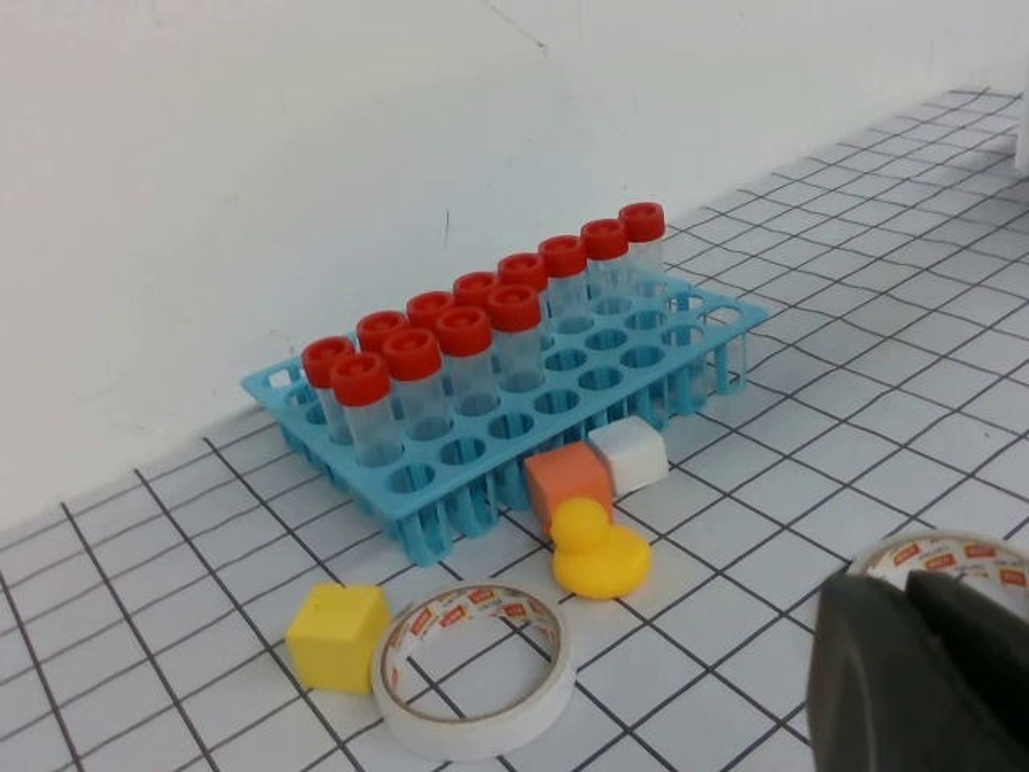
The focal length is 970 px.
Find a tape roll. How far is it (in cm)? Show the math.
Position in the image: (487, 735)
Edges: (379, 709), (567, 634)
Size in pixels = √((567 − 379)² + (709 − 634)²) = 202 px
True size ≈ 8.6 cm
Distance = focal length × true size / size in pixels = 970 × 8.6 / 202 = 41.3 cm
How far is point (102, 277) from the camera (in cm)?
57.5
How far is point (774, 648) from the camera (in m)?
0.435
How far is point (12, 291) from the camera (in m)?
0.550
